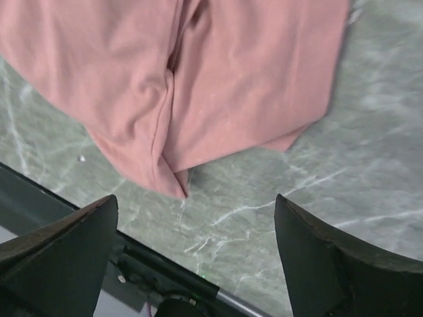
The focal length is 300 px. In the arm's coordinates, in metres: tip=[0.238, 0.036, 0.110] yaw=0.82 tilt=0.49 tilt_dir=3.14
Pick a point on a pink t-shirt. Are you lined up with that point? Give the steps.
Pink t-shirt: pixel (207, 68)
Where the gripper would land: (239, 135)
Offset right in the image ≈ -0.025 m
Offset up in the image ≈ 0.045 m
Image right, in the arm's axes = (cos(yaw), sin(yaw)) = (cos(0.82), sin(0.82)) = (0.682, 0.731)
Image up, in the arm's axes = (-sin(yaw), cos(yaw)) = (-0.731, 0.682)
Move = offset right · image right + offset up · image up = -0.025 · (0.682, 0.731) + 0.045 · (-0.731, 0.682) = (-0.050, 0.012) m
Target = tip + move = (0.238, 0.036) + (-0.050, 0.012) = (0.188, 0.048) m
Distance to move = √((-0.050)² + 0.012²) = 0.051 m
Lined up (within 0.02 m)? 0.051 ≥ 0.02, so no
